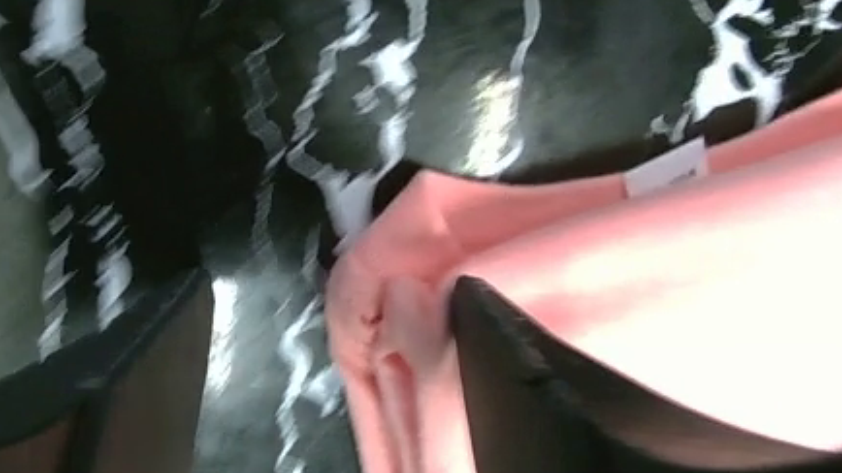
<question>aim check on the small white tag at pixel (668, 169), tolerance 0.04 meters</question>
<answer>nope</answer>
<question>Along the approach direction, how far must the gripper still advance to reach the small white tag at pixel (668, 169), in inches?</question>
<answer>about 1.8 inches</answer>
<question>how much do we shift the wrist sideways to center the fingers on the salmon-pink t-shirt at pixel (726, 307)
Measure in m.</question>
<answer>right 0.087 meters</answer>
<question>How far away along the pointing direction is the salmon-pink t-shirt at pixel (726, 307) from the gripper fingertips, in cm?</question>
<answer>about 0.8 centimeters</answer>
